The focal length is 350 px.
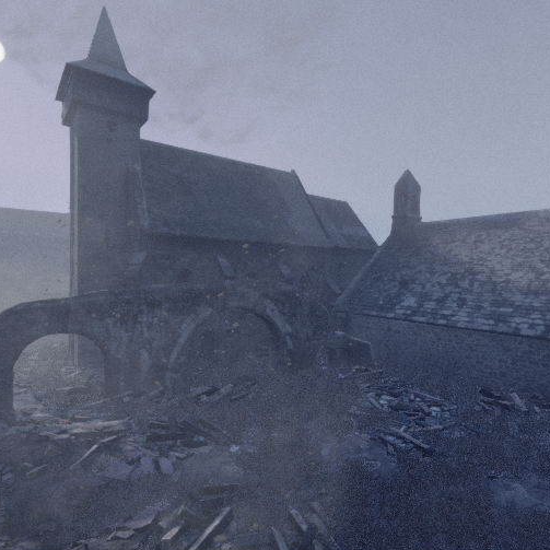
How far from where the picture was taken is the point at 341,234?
90.5 feet

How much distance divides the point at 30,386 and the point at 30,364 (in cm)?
406

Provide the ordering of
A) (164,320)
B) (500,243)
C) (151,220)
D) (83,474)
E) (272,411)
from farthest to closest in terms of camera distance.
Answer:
1. (500,243)
2. (151,220)
3. (164,320)
4. (272,411)
5. (83,474)

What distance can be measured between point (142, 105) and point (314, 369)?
1735 cm

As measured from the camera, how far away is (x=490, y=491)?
8.47 m

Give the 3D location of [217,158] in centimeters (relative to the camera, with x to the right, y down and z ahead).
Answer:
(-404, -817, 2453)

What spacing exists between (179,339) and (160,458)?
5948 millimetres

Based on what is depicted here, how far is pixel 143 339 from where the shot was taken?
13864mm

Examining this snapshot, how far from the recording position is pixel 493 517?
7125 millimetres

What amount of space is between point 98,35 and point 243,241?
13972 millimetres

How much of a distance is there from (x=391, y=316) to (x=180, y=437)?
1383 centimetres

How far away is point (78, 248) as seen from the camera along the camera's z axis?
1804 centimetres

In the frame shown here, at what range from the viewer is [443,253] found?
21.8 metres

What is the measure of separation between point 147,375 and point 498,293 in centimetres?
1666

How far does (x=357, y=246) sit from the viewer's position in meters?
27.3

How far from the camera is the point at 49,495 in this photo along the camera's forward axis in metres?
7.36

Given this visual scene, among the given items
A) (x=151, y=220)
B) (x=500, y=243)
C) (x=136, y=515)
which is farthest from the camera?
(x=500, y=243)

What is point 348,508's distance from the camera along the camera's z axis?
7259 millimetres

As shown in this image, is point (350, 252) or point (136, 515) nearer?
point (136, 515)

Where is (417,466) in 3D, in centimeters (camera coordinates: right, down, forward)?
(383, 516, 937)

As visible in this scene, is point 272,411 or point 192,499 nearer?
point 192,499

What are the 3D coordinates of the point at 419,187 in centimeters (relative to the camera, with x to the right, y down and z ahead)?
(1098, -665, 2672)
